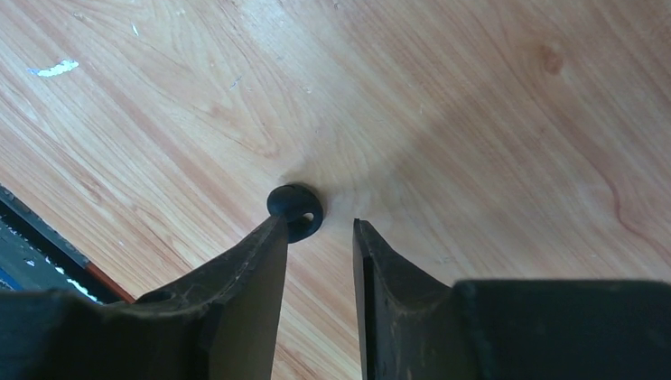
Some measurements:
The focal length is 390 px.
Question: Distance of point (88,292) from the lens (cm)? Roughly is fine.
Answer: Roughly 27cm.

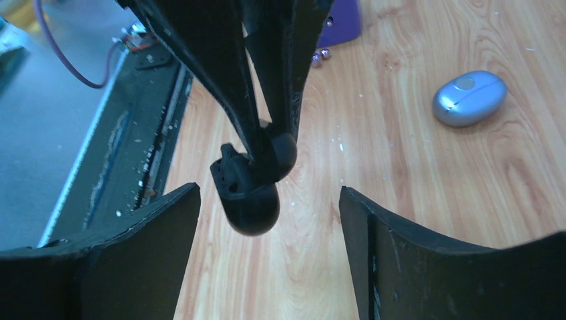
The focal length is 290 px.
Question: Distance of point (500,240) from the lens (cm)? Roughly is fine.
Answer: Roughly 23cm.

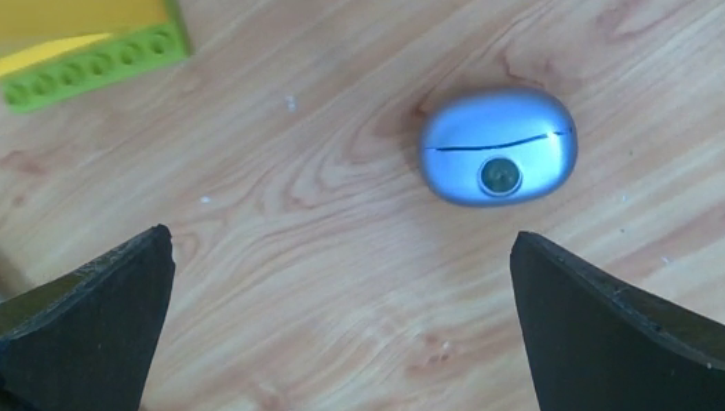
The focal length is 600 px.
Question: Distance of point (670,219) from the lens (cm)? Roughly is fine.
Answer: Roughly 26cm.

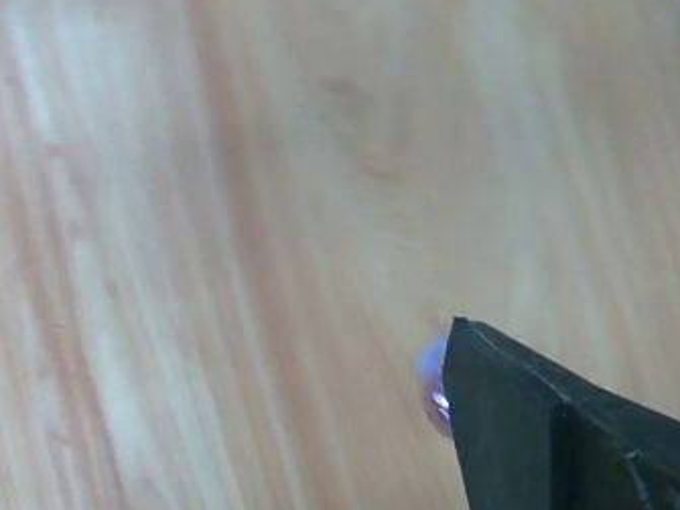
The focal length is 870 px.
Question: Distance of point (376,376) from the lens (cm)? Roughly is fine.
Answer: Roughly 25cm.

